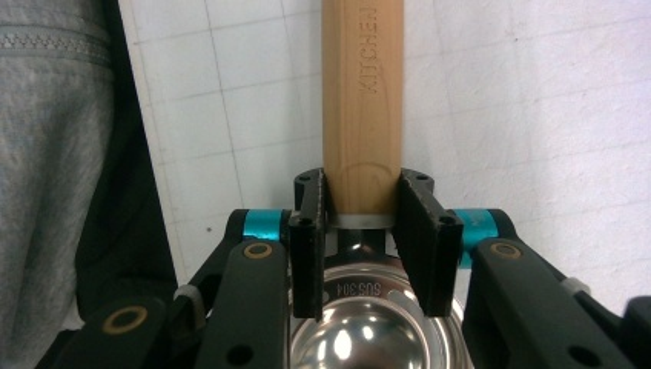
### Depth-wise, the spot at <280, 99> or the spoon at <361, 93>: which comes first?
The spoon at <361, 93>, I think.

### Depth of the spot at <154, 40> from the viewer?
The spot at <154, 40> sits about 109mm away.

### Is it the spot at <209, 194> or the spot at <498, 236> that's farther from the camera?
The spot at <209, 194> is further.

### Please compute the straight-line distance between the spot at <29, 291> and the spoon at <361, 93>.
It's about 220mm.

